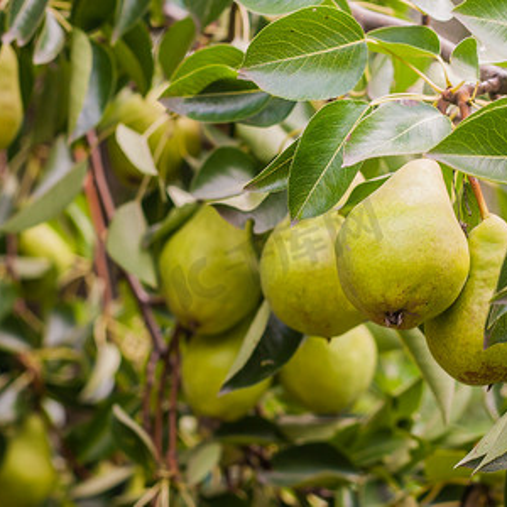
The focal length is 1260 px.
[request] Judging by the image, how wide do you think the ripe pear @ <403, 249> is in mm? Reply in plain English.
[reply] Something like 68 mm.
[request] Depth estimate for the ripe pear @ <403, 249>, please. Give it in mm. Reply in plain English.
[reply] Roughly 644 mm.
